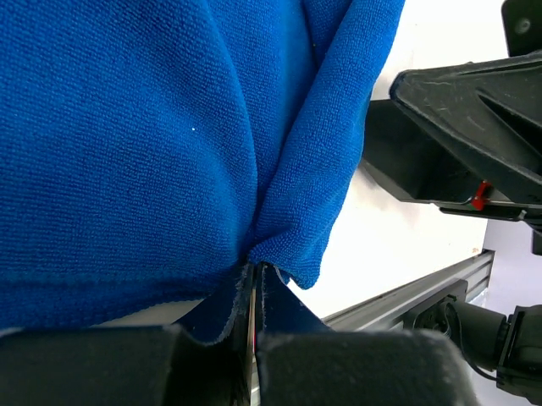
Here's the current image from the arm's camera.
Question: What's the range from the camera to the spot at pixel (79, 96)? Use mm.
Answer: 92

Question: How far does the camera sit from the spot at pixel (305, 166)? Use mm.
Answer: 143

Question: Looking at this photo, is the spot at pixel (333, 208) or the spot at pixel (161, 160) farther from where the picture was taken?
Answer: spot at pixel (333, 208)

